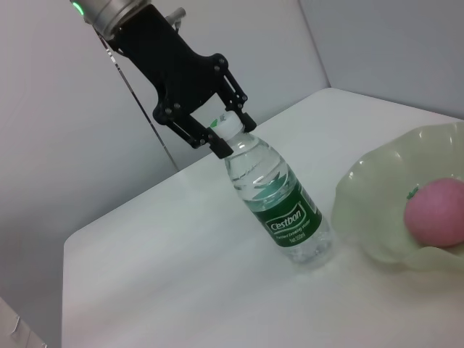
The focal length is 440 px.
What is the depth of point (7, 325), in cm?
152.7
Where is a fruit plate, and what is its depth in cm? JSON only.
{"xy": [371, 199], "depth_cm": 49.0}
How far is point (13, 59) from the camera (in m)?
0.71
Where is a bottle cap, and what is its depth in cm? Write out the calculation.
Pixel: (228, 126)
Edges: (217, 133), (239, 118)
Span in pixels = √((239 - 217)² + (133 - 118)²) = 27 px
Real span ≈ 2.5 cm
Distance = focal length · real span / span in pixels = 440 · 2.5 / 27 = 40.7 cm
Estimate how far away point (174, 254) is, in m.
0.61
